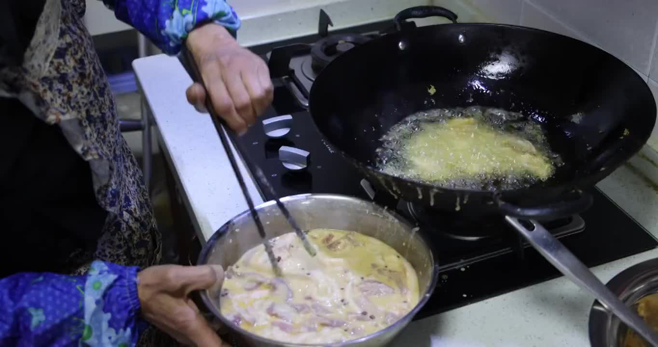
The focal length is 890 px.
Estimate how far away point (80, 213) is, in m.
1.00
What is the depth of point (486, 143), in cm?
113.6
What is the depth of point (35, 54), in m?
0.92
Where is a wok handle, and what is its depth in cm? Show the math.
Pixel: (547, 209)
Endpoints: (500, 210), (591, 205)
Size in pixels = sqrt((591 - 500)^2 + (210 - 205)^2) = 91 px
Actual size ≈ 9.0 cm
Distance from the camera = focal length * actual size / size in pixels = 890 * 9.0 / 91 = 88.0 cm
